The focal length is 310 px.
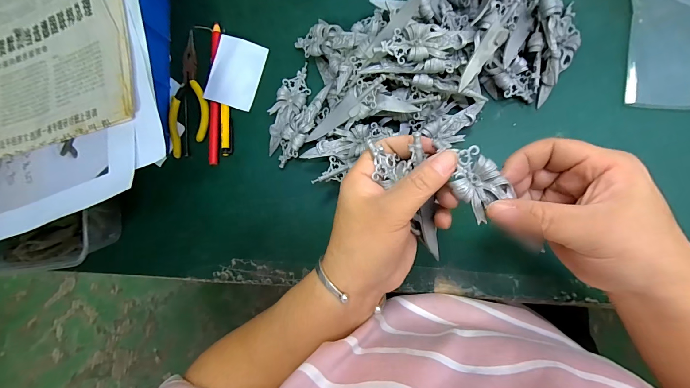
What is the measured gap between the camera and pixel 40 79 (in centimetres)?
26.8

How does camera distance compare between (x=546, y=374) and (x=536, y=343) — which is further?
(x=536, y=343)

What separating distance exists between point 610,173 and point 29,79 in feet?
1.466

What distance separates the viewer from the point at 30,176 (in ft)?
0.884

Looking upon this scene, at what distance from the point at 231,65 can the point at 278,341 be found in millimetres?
286

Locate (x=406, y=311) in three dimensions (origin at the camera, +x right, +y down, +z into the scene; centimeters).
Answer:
(5.3, 10.1, 26.7)

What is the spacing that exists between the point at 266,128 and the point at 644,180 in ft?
1.000

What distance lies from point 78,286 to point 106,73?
134.1 cm

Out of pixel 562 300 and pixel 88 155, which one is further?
pixel 562 300

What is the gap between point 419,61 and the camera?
266 mm

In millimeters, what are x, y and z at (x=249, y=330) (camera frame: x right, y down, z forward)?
(-76, 108, 246)

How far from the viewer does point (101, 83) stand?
0.834 ft

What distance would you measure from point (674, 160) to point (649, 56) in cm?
9.9

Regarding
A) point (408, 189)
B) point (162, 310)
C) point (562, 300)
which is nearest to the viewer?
point (408, 189)

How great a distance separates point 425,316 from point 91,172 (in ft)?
0.995

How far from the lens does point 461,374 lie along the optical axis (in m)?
0.206

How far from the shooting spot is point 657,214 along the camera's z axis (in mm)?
169

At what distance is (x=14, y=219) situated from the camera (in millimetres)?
270

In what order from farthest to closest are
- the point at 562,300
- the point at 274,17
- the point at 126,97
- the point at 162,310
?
1. the point at 162,310
2. the point at 274,17
3. the point at 562,300
4. the point at 126,97

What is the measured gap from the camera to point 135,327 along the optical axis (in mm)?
1189

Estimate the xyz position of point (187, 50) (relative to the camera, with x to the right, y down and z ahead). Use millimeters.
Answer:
(-179, -163, 352)

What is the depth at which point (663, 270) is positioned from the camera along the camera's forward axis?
0.539 feet

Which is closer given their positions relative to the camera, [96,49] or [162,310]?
[96,49]
